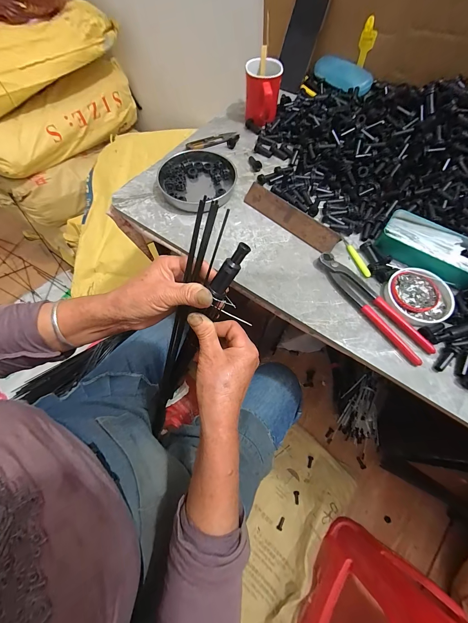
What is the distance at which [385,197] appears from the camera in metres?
0.456

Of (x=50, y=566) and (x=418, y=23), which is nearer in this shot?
(x=50, y=566)

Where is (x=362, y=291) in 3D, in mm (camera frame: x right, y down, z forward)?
(191, -30, 383)

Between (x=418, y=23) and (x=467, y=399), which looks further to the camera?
(x=418, y=23)

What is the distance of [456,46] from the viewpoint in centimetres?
49.5

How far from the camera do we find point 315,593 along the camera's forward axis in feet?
2.595

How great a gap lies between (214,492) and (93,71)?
1374mm

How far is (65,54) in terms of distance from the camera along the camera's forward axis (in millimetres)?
805

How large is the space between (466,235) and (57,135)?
47.32 inches

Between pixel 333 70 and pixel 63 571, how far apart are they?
3.054ft

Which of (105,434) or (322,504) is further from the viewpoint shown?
(322,504)

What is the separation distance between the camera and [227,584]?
225 millimetres

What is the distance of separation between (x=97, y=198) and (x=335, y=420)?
1305 millimetres

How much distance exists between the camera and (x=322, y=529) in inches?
34.19

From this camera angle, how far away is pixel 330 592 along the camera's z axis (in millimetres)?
737

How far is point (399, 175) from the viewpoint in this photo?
46.7 centimetres

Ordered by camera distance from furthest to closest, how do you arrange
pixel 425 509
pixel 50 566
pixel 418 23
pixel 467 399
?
pixel 425 509 → pixel 418 23 → pixel 467 399 → pixel 50 566

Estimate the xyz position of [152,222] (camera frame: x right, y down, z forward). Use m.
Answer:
(-0.144, -0.157, 0.452)

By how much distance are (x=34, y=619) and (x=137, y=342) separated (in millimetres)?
456

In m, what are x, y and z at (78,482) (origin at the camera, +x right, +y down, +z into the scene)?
(-0.143, 0.158, 0.236)

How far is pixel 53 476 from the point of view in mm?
225

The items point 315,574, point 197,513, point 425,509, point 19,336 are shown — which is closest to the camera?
point 197,513

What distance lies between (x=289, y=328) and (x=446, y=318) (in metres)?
0.821
